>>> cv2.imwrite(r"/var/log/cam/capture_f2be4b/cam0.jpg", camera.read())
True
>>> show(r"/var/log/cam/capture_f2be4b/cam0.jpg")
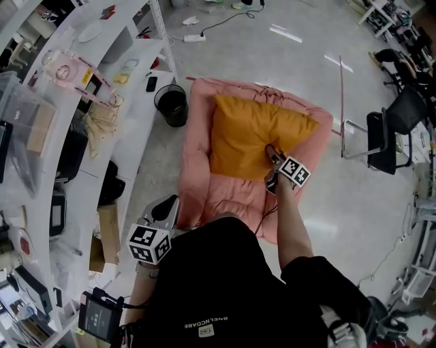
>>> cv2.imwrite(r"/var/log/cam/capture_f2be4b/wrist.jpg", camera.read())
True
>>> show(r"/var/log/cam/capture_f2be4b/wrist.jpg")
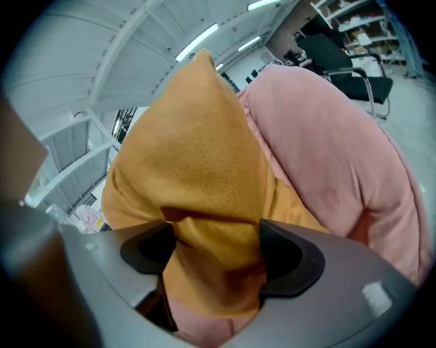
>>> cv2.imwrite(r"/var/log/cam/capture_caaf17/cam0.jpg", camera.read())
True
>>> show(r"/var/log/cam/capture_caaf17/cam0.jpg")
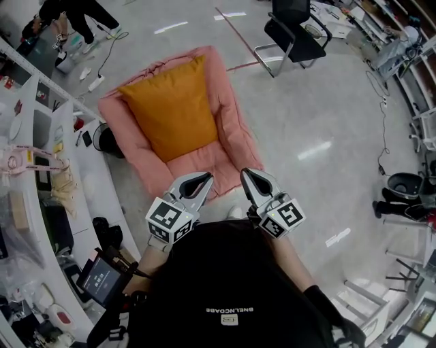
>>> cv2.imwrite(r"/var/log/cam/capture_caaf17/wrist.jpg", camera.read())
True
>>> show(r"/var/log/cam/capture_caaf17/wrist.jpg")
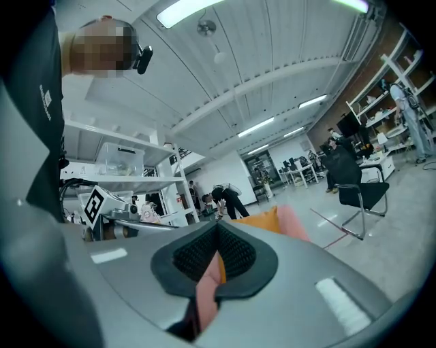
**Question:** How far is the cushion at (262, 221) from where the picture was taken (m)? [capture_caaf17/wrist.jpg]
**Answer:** It's 0.477 m away.

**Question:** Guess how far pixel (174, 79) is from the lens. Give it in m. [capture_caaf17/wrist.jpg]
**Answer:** I'd estimate 1.282 m.

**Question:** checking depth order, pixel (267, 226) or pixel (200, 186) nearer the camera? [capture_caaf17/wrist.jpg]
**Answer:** I'd say pixel (267, 226).

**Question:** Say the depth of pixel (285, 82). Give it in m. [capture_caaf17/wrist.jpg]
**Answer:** It's roughly 1.850 m from the lens.

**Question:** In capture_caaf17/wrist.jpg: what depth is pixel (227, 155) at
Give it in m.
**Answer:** 4.820 m.

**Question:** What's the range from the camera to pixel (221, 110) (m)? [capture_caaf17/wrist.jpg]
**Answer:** Depth: 2.389 m.

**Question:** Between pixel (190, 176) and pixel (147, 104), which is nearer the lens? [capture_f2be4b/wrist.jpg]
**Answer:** Looks like pixel (190, 176).

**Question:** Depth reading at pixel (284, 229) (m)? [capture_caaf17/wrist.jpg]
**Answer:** It's about 0.442 m away.

